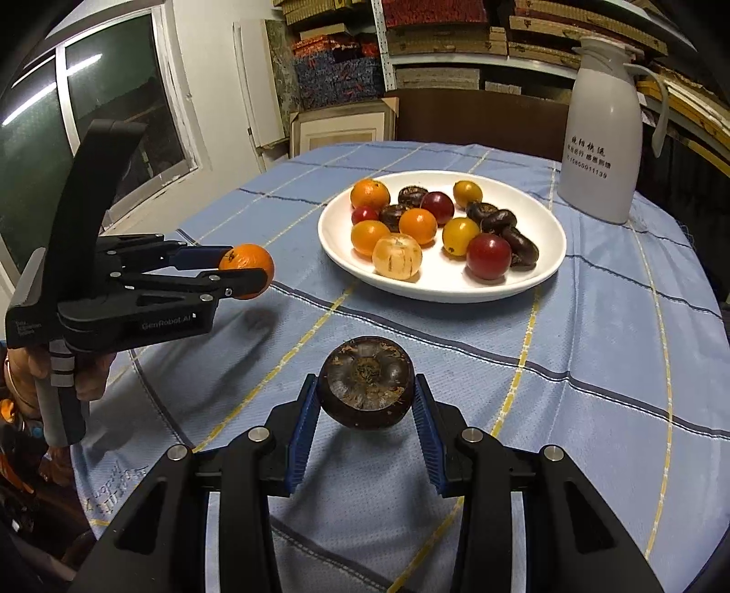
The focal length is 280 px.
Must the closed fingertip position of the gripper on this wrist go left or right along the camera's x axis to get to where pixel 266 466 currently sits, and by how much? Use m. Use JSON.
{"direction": "left", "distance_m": 0.029}

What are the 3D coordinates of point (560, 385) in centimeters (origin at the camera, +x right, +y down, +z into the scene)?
(13.1, 5.1, 15.4)

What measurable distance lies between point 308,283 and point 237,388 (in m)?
0.122

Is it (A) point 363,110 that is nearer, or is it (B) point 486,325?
(B) point 486,325

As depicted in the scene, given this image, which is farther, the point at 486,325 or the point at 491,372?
the point at 486,325

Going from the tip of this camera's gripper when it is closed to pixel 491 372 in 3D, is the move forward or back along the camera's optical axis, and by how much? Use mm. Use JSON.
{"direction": "forward", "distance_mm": 44}

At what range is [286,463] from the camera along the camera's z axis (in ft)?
0.218

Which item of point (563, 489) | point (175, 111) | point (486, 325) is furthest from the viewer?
point (175, 111)

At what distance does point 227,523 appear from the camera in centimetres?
4.2

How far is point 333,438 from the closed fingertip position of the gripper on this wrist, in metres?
0.054

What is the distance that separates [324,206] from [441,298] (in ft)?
0.892

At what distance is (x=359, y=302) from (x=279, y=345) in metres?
0.076

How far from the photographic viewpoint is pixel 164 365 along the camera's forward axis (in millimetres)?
214

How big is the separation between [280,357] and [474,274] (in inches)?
6.73

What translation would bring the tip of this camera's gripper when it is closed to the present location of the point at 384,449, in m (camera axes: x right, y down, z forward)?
(0.009, 0.043, 0.019)

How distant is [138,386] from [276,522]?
19.2 centimetres

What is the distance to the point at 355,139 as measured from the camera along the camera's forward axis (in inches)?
46.51

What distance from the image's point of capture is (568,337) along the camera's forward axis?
17.9cm

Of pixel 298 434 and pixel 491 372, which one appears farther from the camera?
pixel 491 372

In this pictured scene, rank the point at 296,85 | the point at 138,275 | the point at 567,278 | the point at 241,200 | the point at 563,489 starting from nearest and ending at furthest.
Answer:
the point at 563,489
the point at 138,275
the point at 567,278
the point at 241,200
the point at 296,85

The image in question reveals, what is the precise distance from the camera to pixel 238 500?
4.9 centimetres

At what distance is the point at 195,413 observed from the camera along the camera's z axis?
6.93 inches

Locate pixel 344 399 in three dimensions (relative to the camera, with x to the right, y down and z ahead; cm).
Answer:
(-0.9, 3.4, 10.4)

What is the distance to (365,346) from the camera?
0.392ft

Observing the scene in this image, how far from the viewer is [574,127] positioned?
0.262 m

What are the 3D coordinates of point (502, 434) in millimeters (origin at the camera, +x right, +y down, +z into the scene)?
(79, 73, 140)

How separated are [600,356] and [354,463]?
0.196m
